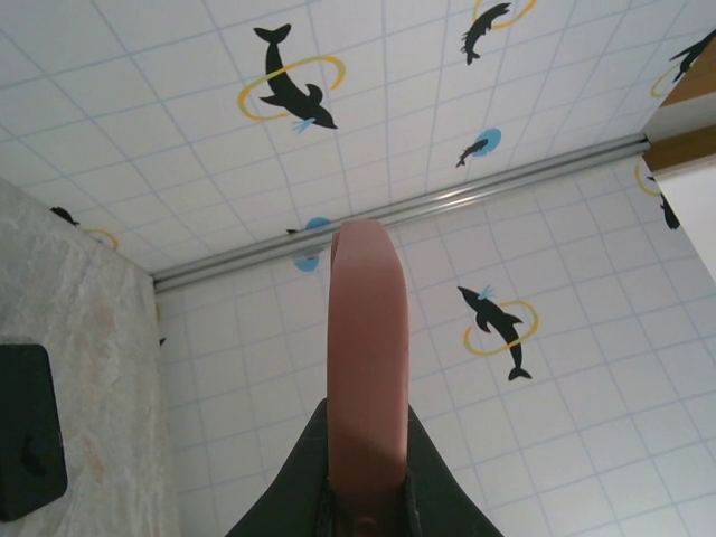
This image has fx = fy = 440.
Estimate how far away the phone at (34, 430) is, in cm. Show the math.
True span ≈ 14.9 cm
Opposite edges: (34, 345), (34, 510)
Apparent span = 510 - 345 = 165 px
Depth = focal length · true span / apparent span = 440 · 14.9 / 165 = 39.7 cm
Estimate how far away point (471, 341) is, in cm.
74.8
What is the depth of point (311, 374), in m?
0.750
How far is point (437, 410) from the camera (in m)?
0.716
